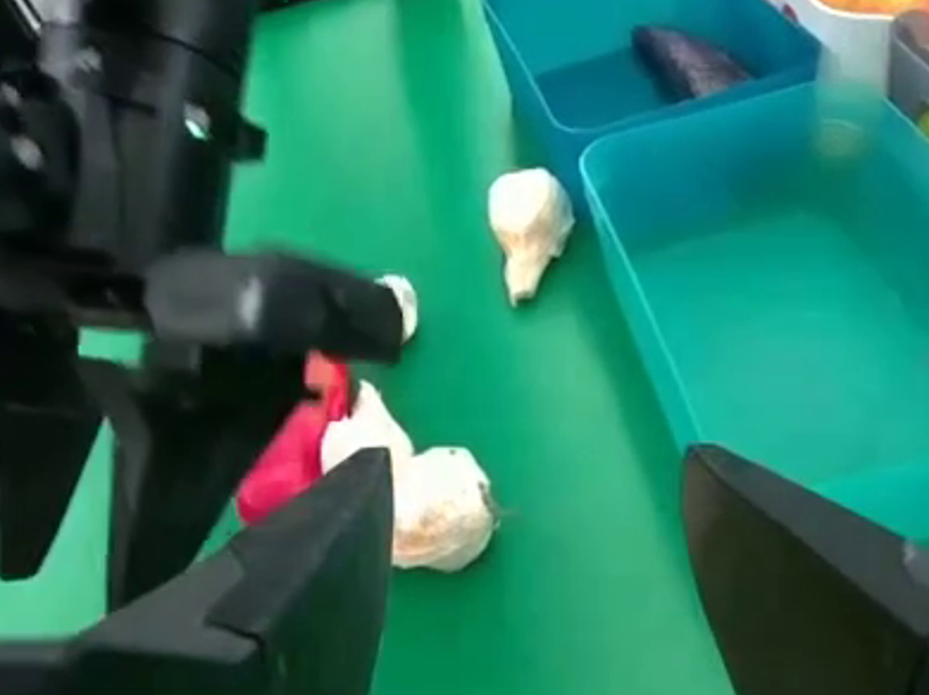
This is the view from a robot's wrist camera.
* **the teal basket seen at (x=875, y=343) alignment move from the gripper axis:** Right 15.8 centimeters and down 4.9 centimeters.
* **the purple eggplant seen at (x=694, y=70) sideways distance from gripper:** Right 11.6 centimeters.
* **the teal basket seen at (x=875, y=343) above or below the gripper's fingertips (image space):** Above.
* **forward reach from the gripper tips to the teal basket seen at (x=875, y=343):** 19.8 centimeters.
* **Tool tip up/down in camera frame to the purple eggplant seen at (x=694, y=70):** Up.
